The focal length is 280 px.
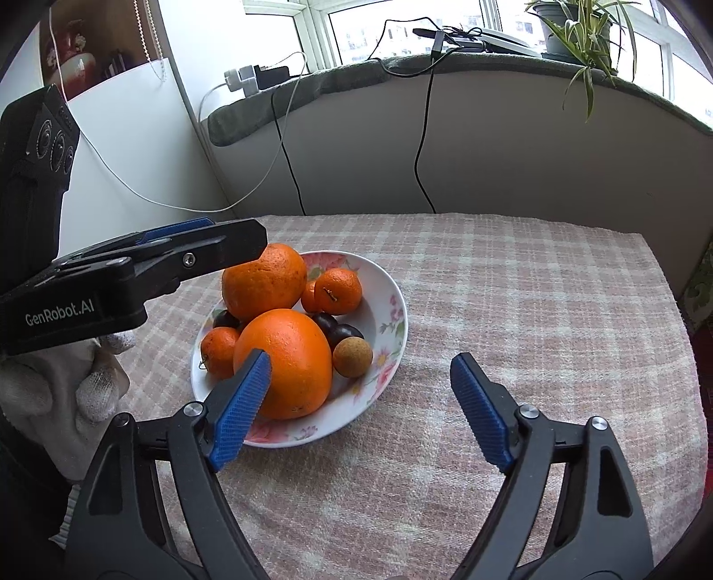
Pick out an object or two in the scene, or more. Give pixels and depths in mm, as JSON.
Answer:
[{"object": "longan", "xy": [352, 357], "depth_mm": 161}]

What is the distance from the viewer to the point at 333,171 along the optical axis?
44.3 centimetres

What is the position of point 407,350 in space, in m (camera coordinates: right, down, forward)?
(0.036, 0.051, 0.198)

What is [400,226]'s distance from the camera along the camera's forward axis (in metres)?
0.314

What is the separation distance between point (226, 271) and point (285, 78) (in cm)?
44.1

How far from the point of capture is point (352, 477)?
136 mm

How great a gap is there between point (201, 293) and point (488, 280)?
330 millimetres

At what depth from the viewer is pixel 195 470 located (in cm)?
4.7

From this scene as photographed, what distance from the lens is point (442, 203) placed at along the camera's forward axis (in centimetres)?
41.7

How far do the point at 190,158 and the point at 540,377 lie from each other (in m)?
0.707

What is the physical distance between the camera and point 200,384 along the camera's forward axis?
17.6cm

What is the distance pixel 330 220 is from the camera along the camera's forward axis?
14.14 inches

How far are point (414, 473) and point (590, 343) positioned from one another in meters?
0.164

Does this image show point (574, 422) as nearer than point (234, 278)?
Yes

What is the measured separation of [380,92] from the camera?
0.331m

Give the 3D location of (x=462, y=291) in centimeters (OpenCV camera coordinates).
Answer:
(9.0, 0.8, 22.6)

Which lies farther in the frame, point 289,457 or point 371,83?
point 371,83

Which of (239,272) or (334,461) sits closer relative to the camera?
(334,461)
